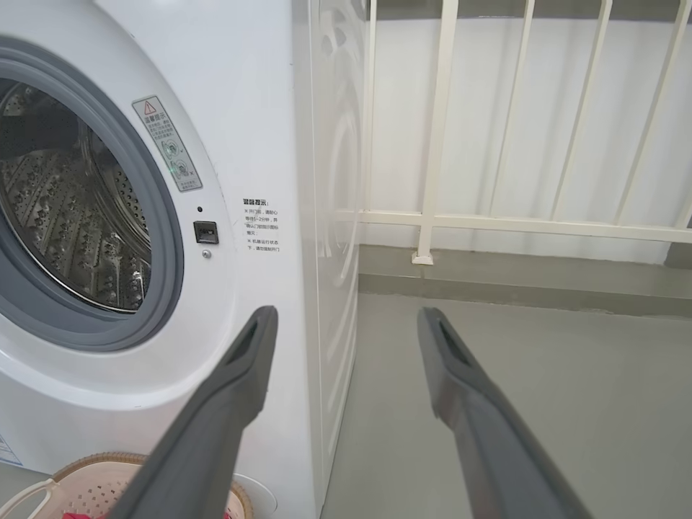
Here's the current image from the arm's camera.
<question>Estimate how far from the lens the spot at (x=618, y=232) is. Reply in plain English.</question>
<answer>It's roughly 103.9 cm from the lens.</answer>
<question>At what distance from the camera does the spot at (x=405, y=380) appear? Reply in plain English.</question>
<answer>Estimated at 74.7 cm.</answer>
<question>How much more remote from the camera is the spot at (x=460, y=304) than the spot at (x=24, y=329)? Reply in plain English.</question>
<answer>The gap is 61.2 cm.</answer>
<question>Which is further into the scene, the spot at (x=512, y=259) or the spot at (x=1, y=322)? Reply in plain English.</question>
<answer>Probably the spot at (x=512, y=259).</answer>
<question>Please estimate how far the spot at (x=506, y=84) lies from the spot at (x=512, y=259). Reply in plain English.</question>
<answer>Best guess: 51.8 cm.</answer>
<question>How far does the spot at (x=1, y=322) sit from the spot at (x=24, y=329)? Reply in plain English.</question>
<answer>About 3.7 cm apart.</answer>
